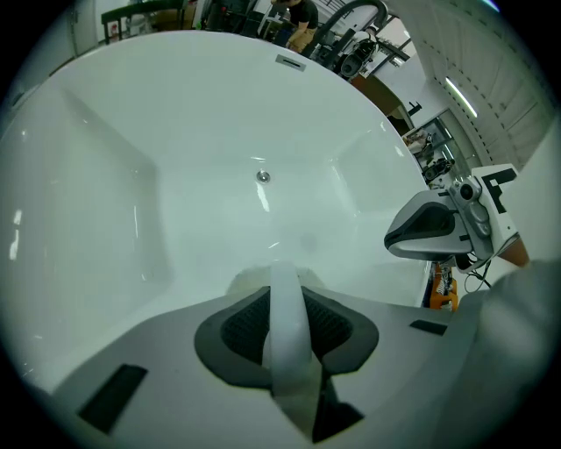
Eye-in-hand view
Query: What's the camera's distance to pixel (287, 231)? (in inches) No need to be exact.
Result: About 23 inches
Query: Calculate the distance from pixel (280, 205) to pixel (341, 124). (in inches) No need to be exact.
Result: About 21 inches
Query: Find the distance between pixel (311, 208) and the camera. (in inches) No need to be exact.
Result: About 26 inches
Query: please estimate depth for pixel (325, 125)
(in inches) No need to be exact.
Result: About 22 inches
